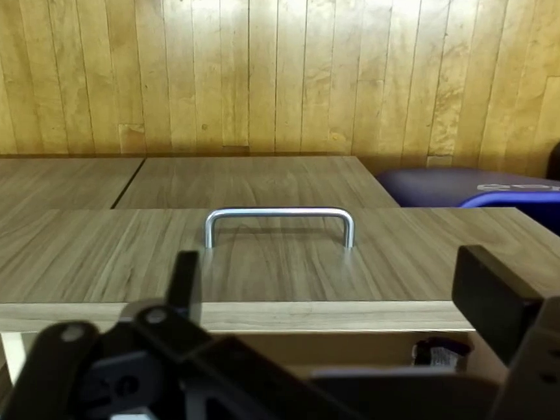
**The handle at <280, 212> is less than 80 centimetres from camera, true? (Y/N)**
Y

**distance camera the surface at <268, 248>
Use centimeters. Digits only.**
34.5

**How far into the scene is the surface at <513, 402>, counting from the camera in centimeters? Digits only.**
7.9

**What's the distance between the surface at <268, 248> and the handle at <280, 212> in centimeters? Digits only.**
2.8

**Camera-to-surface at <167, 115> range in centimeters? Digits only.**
102.7

